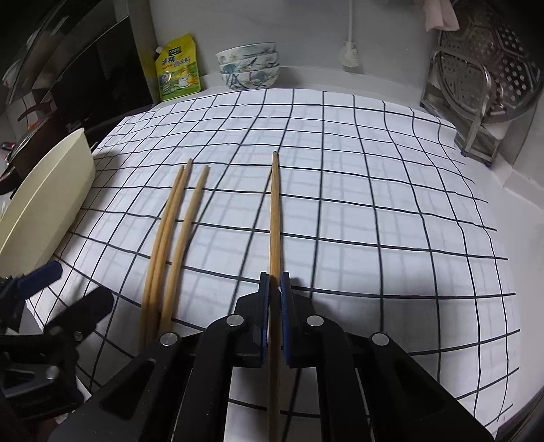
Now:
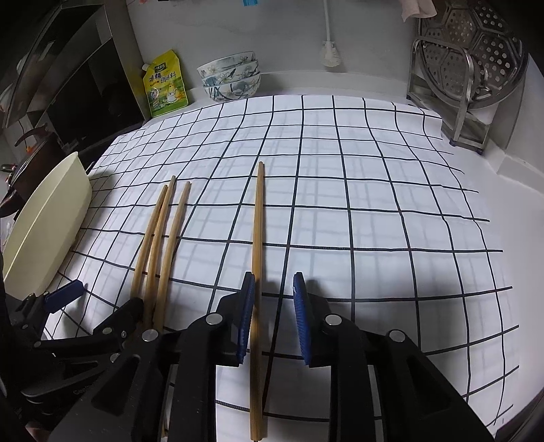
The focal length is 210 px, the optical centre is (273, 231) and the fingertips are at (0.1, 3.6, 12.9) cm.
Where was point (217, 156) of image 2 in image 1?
[236, 143]
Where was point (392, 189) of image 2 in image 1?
[413, 192]
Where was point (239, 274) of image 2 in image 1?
[264, 266]
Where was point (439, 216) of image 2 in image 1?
[455, 221]
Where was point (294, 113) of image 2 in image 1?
[315, 107]
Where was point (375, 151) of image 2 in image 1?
[395, 153]
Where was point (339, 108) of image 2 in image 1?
[359, 108]
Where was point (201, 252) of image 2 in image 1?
[222, 240]
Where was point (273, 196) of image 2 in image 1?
[298, 187]
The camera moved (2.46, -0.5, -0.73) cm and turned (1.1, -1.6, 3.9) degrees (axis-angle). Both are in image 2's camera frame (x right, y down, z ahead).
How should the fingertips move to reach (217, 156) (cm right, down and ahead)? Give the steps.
Same point in image 1: (236, 143)
Lens distortion: small
Without the rotation = (236, 143) rotated by (-1.1, 1.6, -3.9) degrees = (237, 151)
Shift in x = 237 - 217 = 20 px
Pixels from centre = 237 - 273 = -36 px
Depth = (focal length * move right - pixels from centre * move ahead) / shift = (210 * 2.46 - (-36) * (-0.73)) / 20 = (516.6 - 26.28) / 20 = 490.32 / 20 = 24.5 cm
Right of the camera: about -7.0 cm
Down from the camera: about -9.5 cm
From the fingertips = (right, down, depth) - fingertips = (-7.0, -9.5, 24.5) - (0.1, 3.6, 12.9) = (-7.1, -13.1, 11.6) cm
Is that point where the fingertips would close? no
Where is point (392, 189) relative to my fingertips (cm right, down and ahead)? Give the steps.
Same point in image 1: (413, 192)
Lens distortion: too large to triangulate
Depth: about 16.9 cm
Right of the camera: about 11.1 cm
Down from the camera: about -3.9 cm
From the fingertips = (right, down, depth) - fingertips = (11.1, -3.9, 16.9) - (0.1, 3.6, 12.9) = (11.0, -7.5, 4.0) cm
Is that point where the fingertips would close? no
